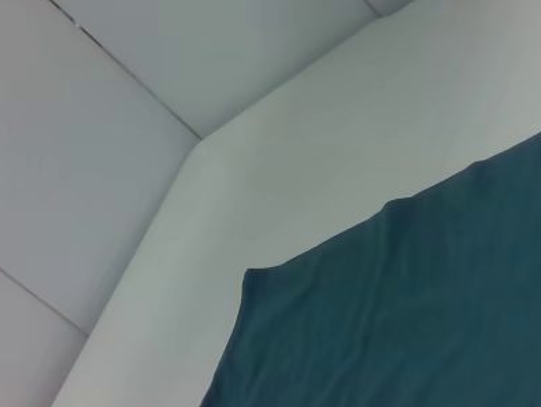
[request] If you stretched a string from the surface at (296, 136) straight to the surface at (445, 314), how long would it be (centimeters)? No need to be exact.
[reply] 48cm
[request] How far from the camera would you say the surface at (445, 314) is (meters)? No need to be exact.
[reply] 0.54m
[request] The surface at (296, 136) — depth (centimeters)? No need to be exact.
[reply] 99cm
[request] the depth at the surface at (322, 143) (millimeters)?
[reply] 915mm
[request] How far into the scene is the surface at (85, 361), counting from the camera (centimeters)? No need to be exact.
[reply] 102cm
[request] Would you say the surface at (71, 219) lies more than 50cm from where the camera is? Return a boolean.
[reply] true
